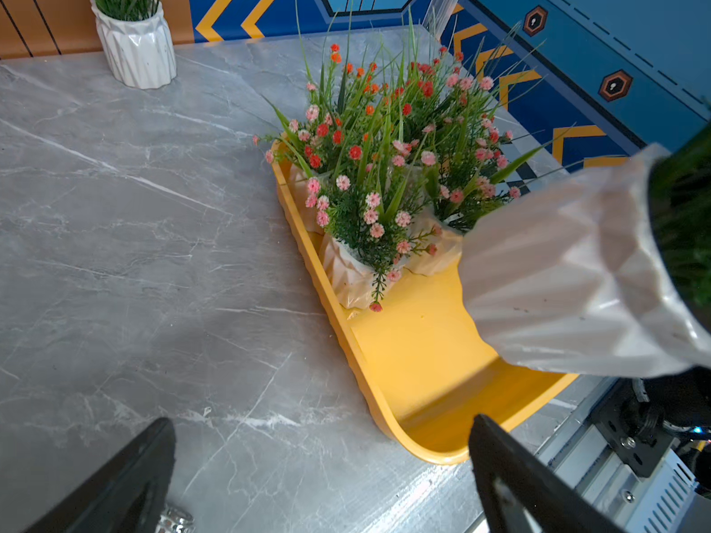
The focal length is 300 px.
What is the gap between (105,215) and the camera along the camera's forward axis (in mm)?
308

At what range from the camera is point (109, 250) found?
294 mm

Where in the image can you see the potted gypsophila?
[565,285]

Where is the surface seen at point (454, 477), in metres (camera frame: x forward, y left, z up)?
(0.308, -0.093, -0.191)

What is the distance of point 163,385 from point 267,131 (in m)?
0.343

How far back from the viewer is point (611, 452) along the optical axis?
1.240 ft

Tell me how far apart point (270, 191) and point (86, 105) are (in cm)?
26.8

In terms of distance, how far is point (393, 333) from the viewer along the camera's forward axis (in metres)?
0.353

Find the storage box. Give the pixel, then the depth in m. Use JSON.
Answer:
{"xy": [415, 366], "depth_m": 0.344}

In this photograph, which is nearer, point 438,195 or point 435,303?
point 438,195

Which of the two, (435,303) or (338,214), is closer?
(338,214)

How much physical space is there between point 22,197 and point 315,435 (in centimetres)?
38.8

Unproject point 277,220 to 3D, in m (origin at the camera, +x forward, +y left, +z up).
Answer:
(0.374, 0.101, 0.055)

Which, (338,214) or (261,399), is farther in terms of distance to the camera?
(261,399)

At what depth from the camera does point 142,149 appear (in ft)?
1.177

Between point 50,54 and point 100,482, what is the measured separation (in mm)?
633

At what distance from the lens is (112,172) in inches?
13.11

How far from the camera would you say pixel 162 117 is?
0.390 meters

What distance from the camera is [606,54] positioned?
58.6cm
